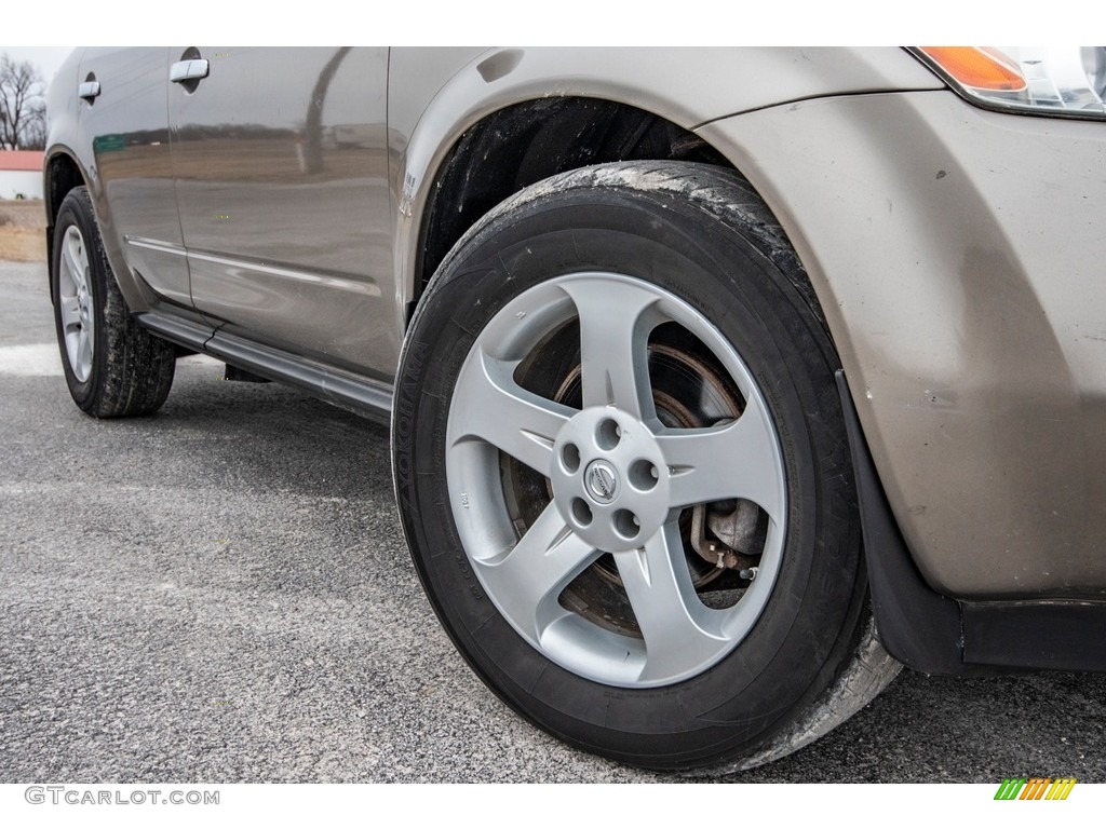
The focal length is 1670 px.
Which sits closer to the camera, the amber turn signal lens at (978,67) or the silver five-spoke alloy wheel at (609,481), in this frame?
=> the amber turn signal lens
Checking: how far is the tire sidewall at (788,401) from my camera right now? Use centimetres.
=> 182.1 centimetres
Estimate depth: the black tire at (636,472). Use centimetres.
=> 197.3 centimetres
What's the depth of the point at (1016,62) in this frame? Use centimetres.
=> 172.1 centimetres
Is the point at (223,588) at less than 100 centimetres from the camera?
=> nope
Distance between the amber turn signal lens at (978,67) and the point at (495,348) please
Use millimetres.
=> 700 millimetres
